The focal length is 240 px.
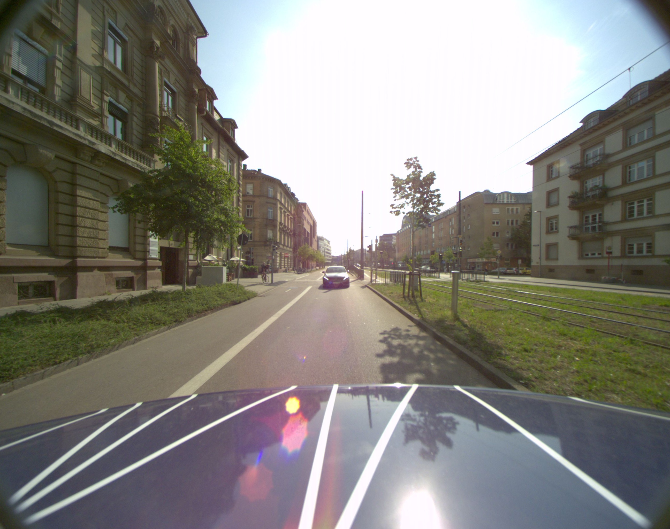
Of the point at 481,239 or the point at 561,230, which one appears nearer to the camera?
the point at 561,230

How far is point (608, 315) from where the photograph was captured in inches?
310

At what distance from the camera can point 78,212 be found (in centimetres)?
960

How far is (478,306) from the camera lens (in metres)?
9.09

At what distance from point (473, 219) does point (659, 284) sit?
43325 mm

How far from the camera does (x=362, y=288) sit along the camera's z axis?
15848 millimetres

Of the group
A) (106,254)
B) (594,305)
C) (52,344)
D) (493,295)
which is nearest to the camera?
(52,344)

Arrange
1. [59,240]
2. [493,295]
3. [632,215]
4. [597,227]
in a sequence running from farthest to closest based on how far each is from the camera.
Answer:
[597,227] → [632,215] → [493,295] → [59,240]

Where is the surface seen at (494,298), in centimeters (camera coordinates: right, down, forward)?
(787, 159, 1172)

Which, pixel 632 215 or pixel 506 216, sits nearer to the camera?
pixel 632 215

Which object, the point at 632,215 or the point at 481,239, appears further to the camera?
the point at 481,239

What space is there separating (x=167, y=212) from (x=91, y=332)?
5.27 m

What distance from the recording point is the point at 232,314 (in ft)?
27.0

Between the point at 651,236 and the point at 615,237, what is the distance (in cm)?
257

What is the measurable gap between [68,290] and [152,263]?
417 cm

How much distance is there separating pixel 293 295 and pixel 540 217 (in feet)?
110

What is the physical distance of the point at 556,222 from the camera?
27.6 m

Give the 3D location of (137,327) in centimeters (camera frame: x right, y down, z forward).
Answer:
(-492, 149, 581)

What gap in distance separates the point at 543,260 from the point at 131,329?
38318 millimetres

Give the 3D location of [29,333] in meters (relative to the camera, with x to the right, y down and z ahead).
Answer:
(-6.38, 1.37, 4.89)

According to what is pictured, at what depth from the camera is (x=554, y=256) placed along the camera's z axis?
27.7 m

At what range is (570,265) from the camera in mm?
25534

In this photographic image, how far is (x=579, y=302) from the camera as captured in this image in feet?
34.3
